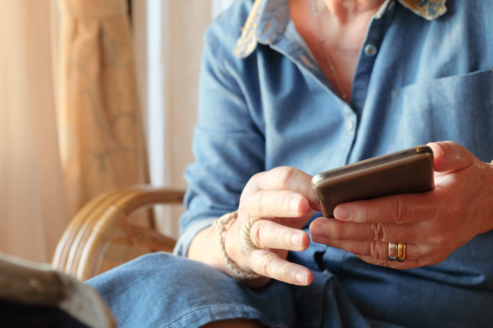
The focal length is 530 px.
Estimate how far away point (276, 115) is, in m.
0.621
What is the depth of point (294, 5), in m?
0.665
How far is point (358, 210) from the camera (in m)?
0.409
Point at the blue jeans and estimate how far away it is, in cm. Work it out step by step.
Position in the image: (218, 297)
Opposite edges: (87, 282), (395, 326)
Size in pixels = √((395 - 87)² + (326 - 282)²) = 311 px
Real size ≈ 27.5 cm
Depth = focal length × real size / size in pixels = 530 × 27.5 / 311 = 46.9 cm
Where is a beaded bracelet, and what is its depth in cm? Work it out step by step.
Position in the image: (223, 248)
Opposite edges: (220, 217), (242, 278)
Size in pixels = √((242 - 220)² + (278 - 217)²) = 65 px
Real size ≈ 6.4 cm
Depth = focal length × real size / size in pixels = 530 × 6.4 / 65 = 52.2 cm
